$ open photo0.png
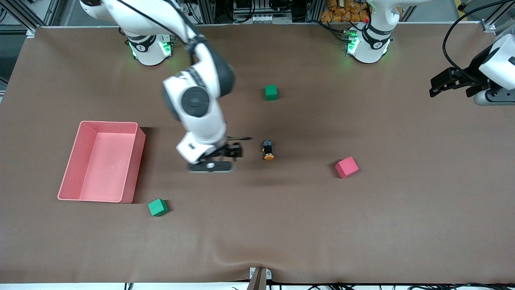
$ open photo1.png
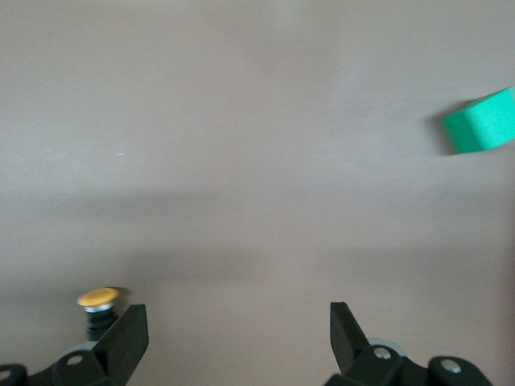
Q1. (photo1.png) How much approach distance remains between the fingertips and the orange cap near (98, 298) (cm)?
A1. 17.4

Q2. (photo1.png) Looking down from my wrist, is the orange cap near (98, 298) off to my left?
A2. yes

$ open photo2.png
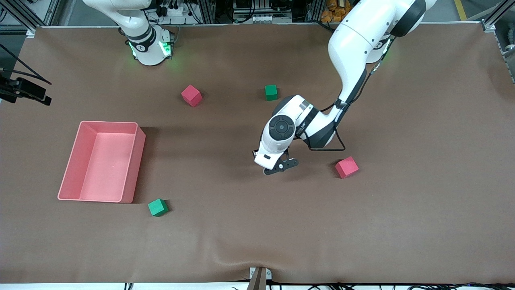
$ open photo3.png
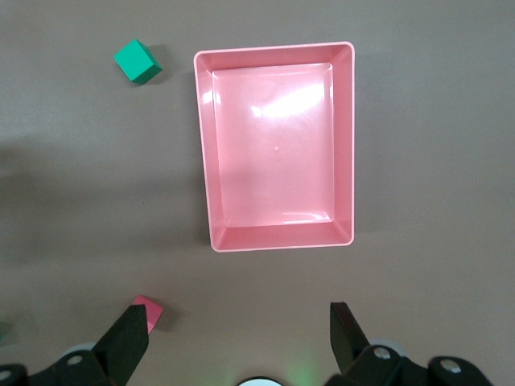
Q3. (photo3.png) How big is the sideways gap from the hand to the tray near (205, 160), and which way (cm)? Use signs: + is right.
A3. -7.4

